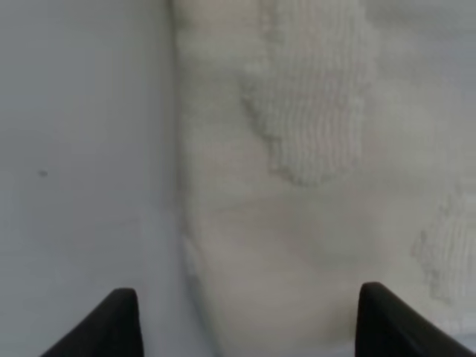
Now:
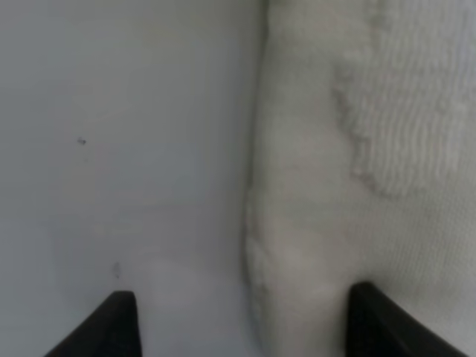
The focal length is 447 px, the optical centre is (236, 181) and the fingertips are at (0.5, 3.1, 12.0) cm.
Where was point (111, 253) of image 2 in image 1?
[86, 261]
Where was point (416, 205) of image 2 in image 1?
[331, 188]
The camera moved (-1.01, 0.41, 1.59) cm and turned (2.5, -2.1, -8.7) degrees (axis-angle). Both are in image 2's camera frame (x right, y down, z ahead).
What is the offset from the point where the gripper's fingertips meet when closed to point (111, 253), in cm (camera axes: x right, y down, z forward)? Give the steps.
Match in image 1: (86, 261)
Lens distortion: small
With the camera's turn undone = (86, 261) rotated by (-2.5, 2.1, 8.7) degrees = (91, 258)
Disparity in x = 91 - 111 = -20 px
Pixels from centre = 91 - 236 = -145 px
Depth = (focal length · move right - pixels from centre · move ahead) / disparity = (447 · (-1.01) - (-145) · 1.59) / (-20) = (-451.47 - (-230.55)) / (-20) = -220.92 / (-20) = 11.0 cm
Right of the camera = (x - centre x) · depth / focal length = (111 - 236) · 11.0 / 447 = -3.1 cm
Down from the camera = (y - centre y) · depth / focal length = (253 - 181) · 11.0 / 447 = 1.8 cm
Offset = (right, down, depth) - fingertips = (-3.1, 1.8, 11.0) - (0.5, 3.1, 12.0) = (-3.6, -1.3, -1.0) cm
Would the fingertips close on that exact spot? maybe
